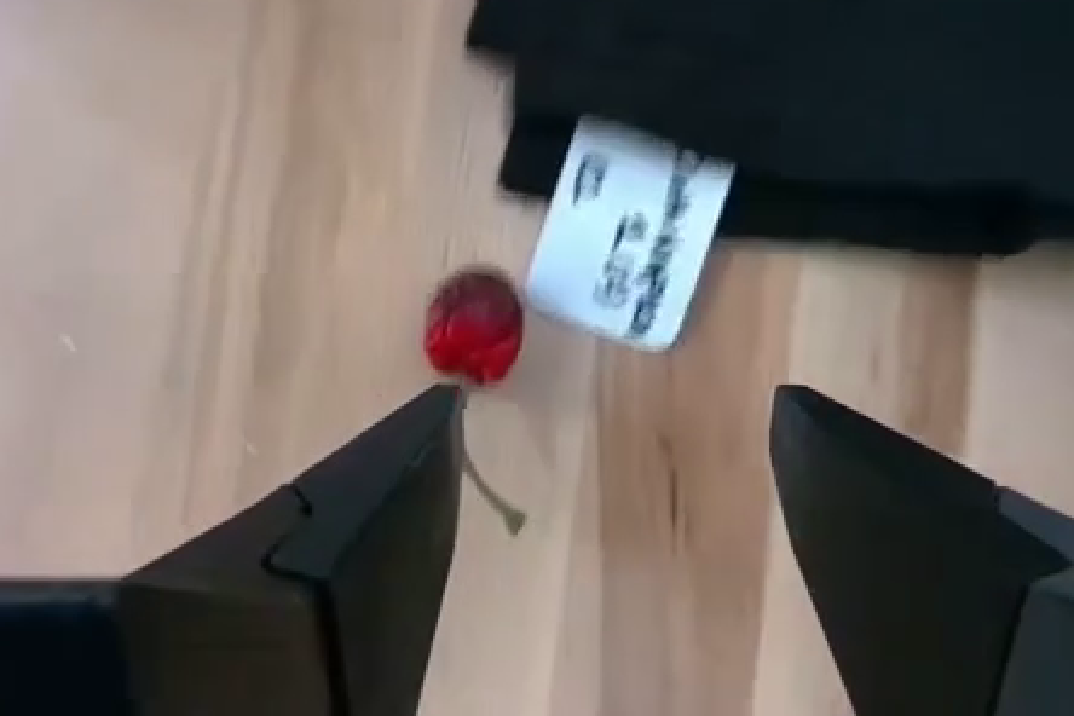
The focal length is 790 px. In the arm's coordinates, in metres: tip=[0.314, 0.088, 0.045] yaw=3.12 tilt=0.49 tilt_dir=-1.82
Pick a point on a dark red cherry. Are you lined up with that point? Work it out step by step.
Dark red cherry: pixel (477, 327)
Going straight down, the gripper lands at: (576, 413)
Gap right in the image ≈ -0.021 m
Gap up in the image ≈ 0.018 m
Image right, in the arm's axes = (cos(yaw), sin(yaw)) = (cos(3.12), sin(3.12)) = (-1.000, 0.022)
Image up, in the arm's axes = (-sin(yaw), cos(yaw)) = (-0.022, -1.000)
Move = gap right · image right + gap up · image up = -0.021 · (-1.000, 0.022) + 0.018 · (-0.022, -1.000) = (0.021, -0.018) m
New position = tip + move = (0.314, 0.088) + (0.021, -0.018) = (0.335, 0.070) m
Distance to move = √(0.021² + (-0.018)²) = 0.028 m
Lined up (within 0.02 m)? 0.028 ≥ 0.02, so no
